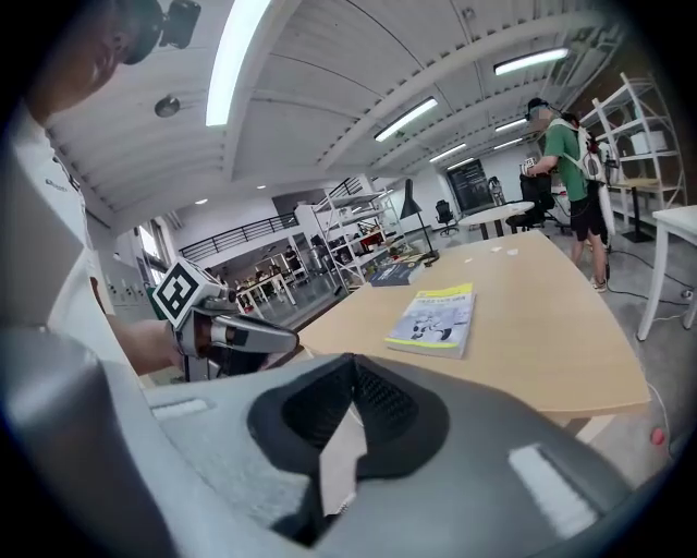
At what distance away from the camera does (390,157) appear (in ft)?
12.634

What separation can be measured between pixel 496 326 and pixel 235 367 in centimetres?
49.7

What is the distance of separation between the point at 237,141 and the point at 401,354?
2.495 metres

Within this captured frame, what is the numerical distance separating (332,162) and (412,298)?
135.83 inches

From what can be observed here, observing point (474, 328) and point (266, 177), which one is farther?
point (266, 177)

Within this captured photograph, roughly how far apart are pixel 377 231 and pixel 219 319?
3.438 metres

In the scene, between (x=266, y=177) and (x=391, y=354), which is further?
(x=266, y=177)

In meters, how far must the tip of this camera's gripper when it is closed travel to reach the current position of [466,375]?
0.276

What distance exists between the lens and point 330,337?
22.96 inches

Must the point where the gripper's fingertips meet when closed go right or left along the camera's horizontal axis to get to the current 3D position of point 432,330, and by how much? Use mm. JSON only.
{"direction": "right", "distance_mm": 198}

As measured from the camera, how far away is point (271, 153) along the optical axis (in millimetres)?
2155

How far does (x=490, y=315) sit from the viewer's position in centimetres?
32.8

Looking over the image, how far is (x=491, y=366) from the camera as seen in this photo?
21.7 cm

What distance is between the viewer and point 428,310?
0.444 meters

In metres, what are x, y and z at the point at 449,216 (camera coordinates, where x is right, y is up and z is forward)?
(3.425, 2.106, 5.120)

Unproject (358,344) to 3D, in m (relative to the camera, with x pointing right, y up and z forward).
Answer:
(0.021, -0.207, 0.472)

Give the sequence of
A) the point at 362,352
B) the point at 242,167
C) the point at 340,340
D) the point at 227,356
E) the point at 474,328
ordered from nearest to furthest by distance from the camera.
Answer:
the point at 227,356, the point at 474,328, the point at 362,352, the point at 340,340, the point at 242,167

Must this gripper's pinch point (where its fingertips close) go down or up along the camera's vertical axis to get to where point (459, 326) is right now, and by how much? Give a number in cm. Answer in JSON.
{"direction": "down", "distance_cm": 5.9}

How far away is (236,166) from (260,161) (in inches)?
16.07

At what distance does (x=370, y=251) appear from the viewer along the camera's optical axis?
3.741 metres

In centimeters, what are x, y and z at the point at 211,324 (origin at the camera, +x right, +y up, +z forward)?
(-16.8, -5.8, 15.8)

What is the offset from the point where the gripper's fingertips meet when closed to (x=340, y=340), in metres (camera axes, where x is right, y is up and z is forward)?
(-0.033, -0.167, 0.431)

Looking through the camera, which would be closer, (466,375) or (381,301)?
(466,375)

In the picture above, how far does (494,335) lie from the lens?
0.890 ft

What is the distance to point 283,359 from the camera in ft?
6.244

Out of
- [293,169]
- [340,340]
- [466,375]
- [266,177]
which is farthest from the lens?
[293,169]

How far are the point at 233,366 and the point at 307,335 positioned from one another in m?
0.509
